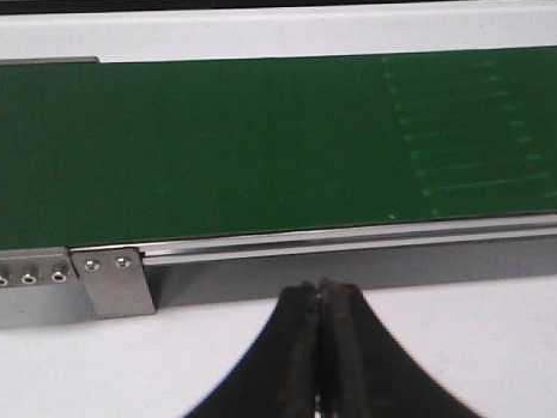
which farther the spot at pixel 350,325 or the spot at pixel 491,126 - The spot at pixel 491,126.
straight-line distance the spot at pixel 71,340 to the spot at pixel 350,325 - 12 inches.
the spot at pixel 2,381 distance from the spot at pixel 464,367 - 10 inches.
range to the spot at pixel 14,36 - 21 inches.
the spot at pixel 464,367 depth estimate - 13 inches.
